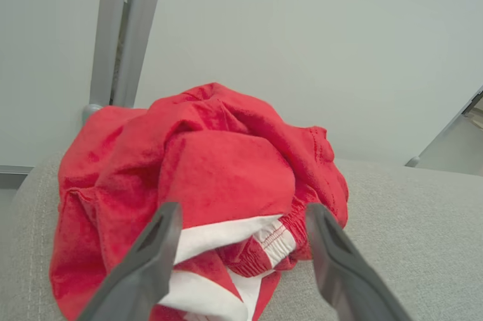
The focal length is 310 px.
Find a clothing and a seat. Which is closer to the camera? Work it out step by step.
Clothing: at (207, 174), depth ≈ 15.5 cm
Seat: at (461, 289), depth ≈ 33.4 cm
Depths: 15.5 < 33.4
Answer: clothing
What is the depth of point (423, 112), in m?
0.89
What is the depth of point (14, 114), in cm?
52.3
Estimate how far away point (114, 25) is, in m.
0.49
